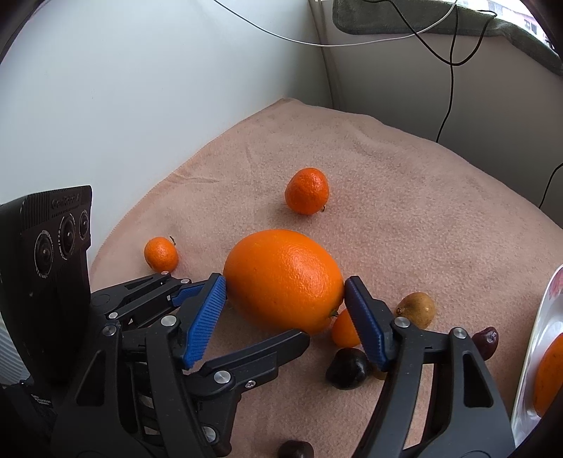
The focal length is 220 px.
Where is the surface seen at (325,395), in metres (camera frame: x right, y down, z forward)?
(0.027, 0.110, 0.104)

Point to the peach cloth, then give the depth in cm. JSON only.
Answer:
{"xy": [405, 211], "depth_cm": 16.6}

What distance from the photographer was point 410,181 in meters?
0.182

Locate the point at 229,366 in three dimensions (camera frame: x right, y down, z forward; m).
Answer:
(-0.023, 0.061, 0.075)

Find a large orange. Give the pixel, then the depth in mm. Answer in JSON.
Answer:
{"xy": [282, 278], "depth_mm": 103}

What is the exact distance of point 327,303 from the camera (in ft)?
0.338

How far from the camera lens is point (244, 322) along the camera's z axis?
149 millimetres

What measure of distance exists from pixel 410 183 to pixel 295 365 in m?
0.185

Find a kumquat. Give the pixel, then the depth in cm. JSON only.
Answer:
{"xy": [343, 329], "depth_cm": 11.5}

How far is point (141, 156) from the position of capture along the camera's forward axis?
24.7 cm

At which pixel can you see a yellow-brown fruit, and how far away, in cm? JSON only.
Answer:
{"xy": [417, 310], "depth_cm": 10.3}

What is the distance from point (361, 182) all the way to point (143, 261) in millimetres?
254

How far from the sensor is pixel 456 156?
0.607 ft

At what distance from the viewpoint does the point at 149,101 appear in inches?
8.44

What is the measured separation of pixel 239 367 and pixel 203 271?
0.398 ft

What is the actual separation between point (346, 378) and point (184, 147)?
13.18 inches

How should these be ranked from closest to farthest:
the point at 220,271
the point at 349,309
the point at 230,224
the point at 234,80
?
the point at 349,309 < the point at 220,271 < the point at 230,224 < the point at 234,80

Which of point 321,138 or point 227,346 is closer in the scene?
point 227,346

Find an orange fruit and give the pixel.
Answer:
(548, 377)

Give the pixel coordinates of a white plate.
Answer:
(542, 334)

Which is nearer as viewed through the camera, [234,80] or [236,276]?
[236,276]

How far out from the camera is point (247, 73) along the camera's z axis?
0.948 ft

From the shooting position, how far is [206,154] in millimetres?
302
